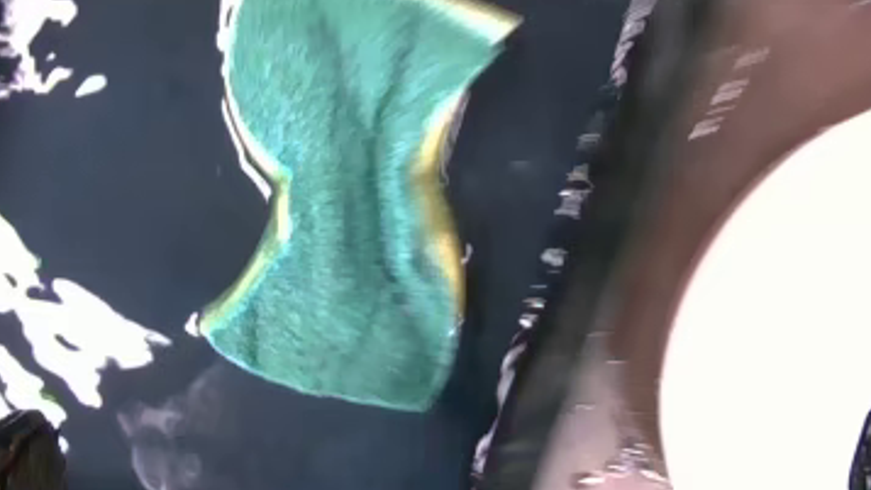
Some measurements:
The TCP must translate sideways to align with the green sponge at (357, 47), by 25mm to the left.
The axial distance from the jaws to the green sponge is 119mm.
